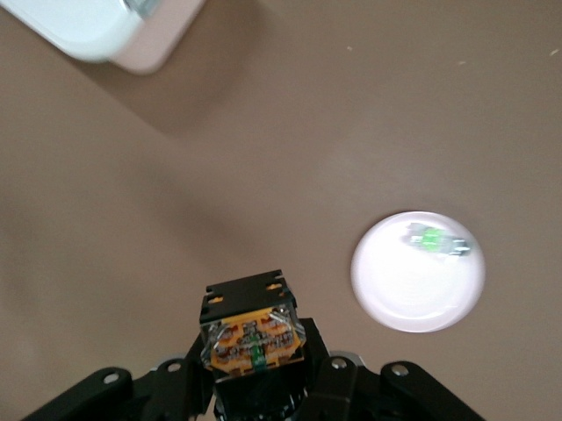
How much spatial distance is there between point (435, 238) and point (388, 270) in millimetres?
86

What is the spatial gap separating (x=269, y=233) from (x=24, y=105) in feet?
1.514

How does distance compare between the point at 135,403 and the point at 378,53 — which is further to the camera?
the point at 378,53

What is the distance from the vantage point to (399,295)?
52.6 centimetres

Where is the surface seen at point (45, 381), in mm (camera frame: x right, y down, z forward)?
(-414, 295, 587)

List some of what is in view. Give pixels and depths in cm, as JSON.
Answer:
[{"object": "pink plate", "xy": [413, 284], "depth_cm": 52.4}, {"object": "orange switch", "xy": [252, 335], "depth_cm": 12.1}]

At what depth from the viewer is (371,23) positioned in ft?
1.671

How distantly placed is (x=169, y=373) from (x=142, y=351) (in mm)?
530

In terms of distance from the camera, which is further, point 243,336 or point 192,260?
point 192,260

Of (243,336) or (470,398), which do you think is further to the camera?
(470,398)

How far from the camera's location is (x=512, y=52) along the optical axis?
49.5 centimetres

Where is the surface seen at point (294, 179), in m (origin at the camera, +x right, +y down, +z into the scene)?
(0.018, -0.051, 0.532)

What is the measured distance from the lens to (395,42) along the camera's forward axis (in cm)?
50.8

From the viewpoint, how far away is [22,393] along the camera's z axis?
59.2 cm

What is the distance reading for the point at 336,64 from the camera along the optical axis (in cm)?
51.7

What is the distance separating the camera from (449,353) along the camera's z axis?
528 millimetres

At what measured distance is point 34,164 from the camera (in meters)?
0.565

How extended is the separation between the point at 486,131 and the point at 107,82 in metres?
0.598
